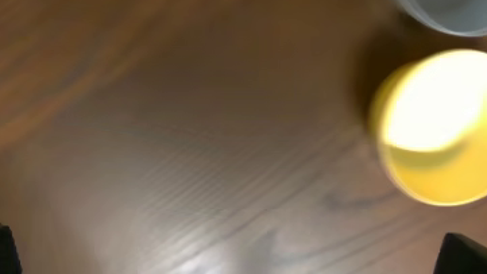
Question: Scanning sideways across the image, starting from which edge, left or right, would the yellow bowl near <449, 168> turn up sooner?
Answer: Right

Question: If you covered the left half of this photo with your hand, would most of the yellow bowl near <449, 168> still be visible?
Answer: Yes

